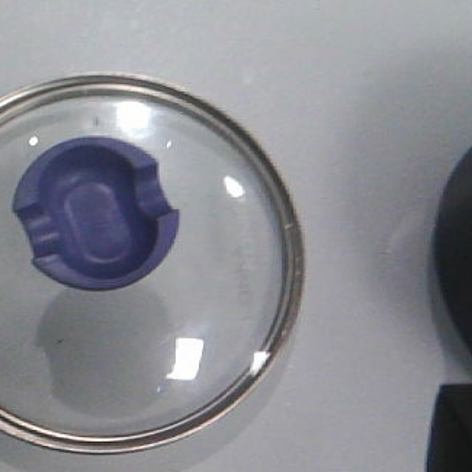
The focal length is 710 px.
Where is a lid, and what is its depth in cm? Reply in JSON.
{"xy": [102, 254], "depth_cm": 26.2}
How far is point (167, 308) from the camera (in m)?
0.31
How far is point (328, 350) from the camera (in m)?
0.31
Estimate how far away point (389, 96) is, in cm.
35.2
